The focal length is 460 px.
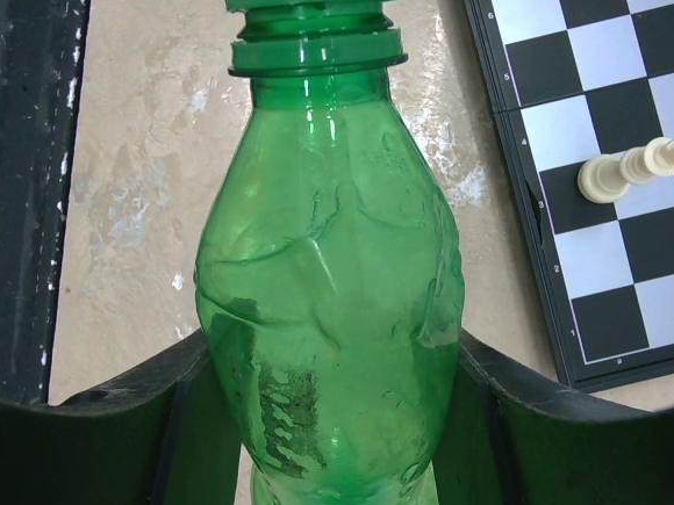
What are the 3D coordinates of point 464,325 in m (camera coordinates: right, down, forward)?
(0.074, 0.042, 0.263)

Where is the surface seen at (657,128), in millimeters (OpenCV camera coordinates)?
(174, -67, 244)

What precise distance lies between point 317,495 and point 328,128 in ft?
0.24

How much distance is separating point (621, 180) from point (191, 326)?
0.796 feet

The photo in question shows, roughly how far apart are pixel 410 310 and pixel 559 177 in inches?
7.83

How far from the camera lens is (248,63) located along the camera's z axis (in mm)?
75

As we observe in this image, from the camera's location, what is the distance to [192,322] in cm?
26.8

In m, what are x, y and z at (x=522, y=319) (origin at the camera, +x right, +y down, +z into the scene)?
(0.107, 0.039, 0.262)

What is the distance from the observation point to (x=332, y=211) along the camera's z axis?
0.08 meters

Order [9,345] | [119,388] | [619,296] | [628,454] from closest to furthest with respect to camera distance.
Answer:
[628,454], [119,388], [619,296], [9,345]

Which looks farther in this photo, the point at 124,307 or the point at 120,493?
the point at 124,307

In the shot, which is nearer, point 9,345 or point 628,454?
point 628,454

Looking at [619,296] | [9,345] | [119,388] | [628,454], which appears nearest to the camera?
[628,454]

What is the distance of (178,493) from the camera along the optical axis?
7.9 cm

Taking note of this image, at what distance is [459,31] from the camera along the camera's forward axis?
0.27m

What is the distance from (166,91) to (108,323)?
14.3 centimetres

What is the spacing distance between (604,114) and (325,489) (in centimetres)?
24.6

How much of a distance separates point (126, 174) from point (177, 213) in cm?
3.9

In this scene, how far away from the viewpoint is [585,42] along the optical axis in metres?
0.25

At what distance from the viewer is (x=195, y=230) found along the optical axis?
27.0 cm

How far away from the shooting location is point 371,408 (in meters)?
0.09

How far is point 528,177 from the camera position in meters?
0.25

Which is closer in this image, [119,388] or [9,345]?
[119,388]
